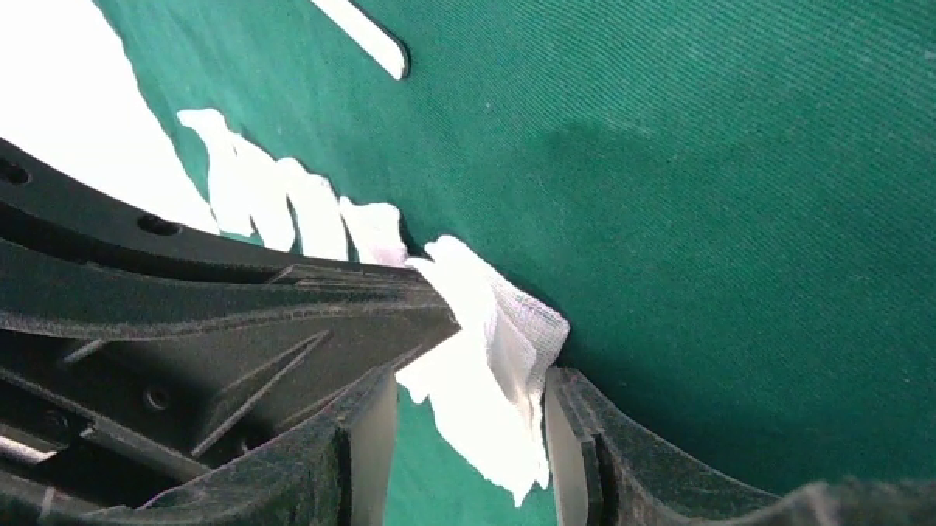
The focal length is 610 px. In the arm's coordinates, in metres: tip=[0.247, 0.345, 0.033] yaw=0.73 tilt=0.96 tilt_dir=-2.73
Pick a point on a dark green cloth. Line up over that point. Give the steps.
Dark green cloth: pixel (711, 137)
Where the gripper would land: (488, 370)
Offset right in the picture ≈ 0.042 m
Offset up in the picture ≈ 0.070 m
Picture right, in the arm's axes = (cos(yaw), sin(yaw)) = (cos(0.73), sin(0.73)) = (0.745, 0.667)
Picture up, in the arm's axes = (-sin(yaw), cos(yaw)) = (-0.667, 0.745)
Move = offset right * picture right + offset up * picture up = 0.042 * (0.745, 0.667) + 0.070 * (-0.667, 0.745) = (-0.015, 0.080) m
Target = tip + move = (0.247, 0.345) + (-0.015, 0.080) = (0.232, 0.425) m
Distance to move = sqrt((-0.015)^2 + 0.080^2) = 0.081 m
Lined up already (within 0.02 m)? 0.081 >= 0.02, so no
